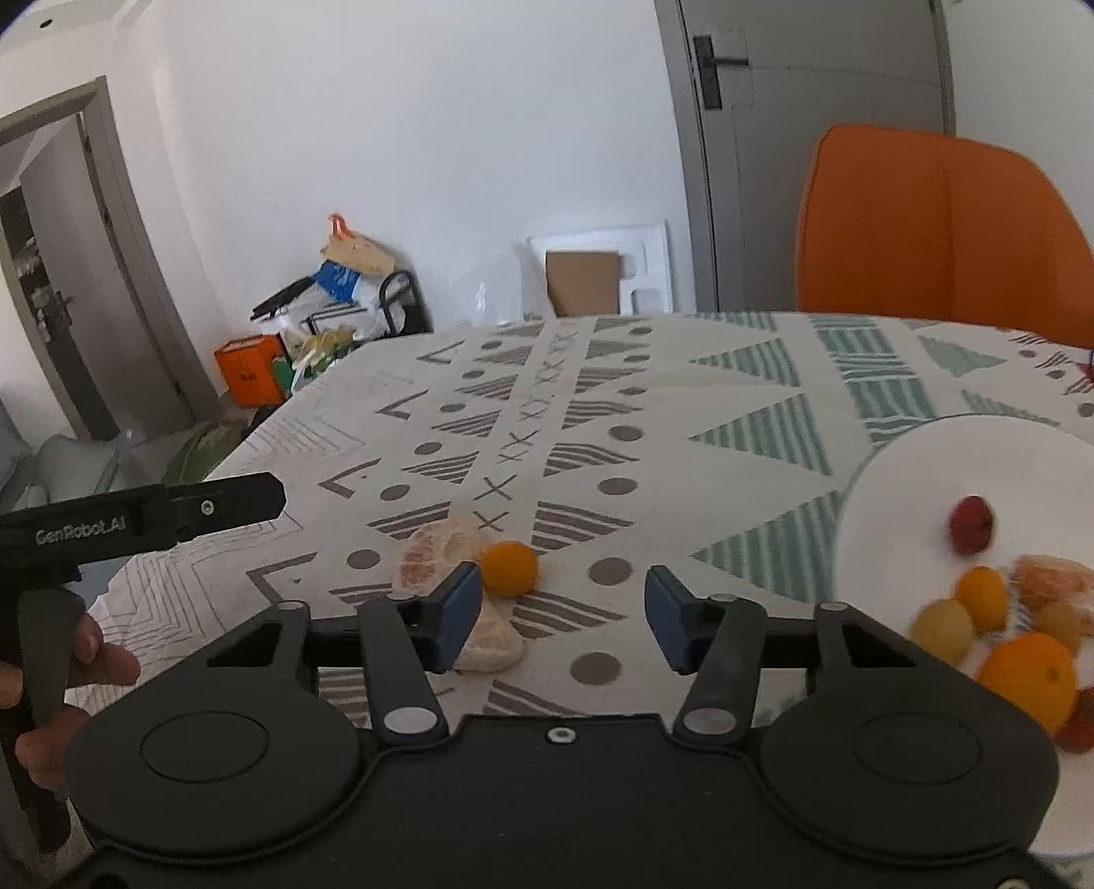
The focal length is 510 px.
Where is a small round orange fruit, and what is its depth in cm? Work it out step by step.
Pixel: (511, 566)
Edges: (508, 541), (508, 597)
Apparent size = 597 - 541 = 56 px
Actual size ≈ 2.4 cm
Depth = focal length · actual size / apparent size = 510 · 2.4 / 56 = 21.9 cm
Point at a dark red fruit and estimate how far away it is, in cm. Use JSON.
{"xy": [970, 520], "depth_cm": 16.0}
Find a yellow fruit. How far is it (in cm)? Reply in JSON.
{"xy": [943, 631], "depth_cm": 12.8}
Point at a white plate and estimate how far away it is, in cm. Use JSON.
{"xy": [894, 560], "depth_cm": 16.1}
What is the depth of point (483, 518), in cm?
24.9
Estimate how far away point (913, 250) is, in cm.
48.1
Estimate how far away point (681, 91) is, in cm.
114.8
